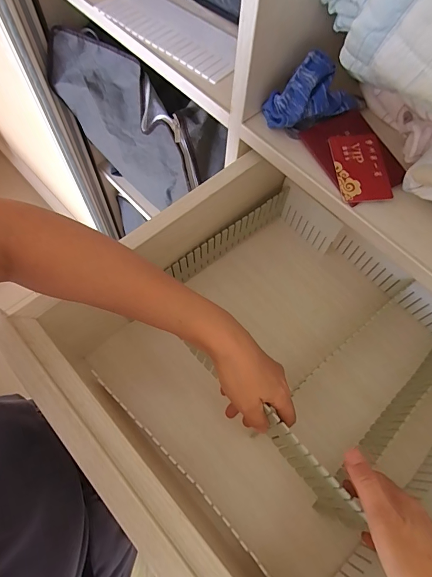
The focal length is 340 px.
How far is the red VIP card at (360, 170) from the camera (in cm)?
37.5
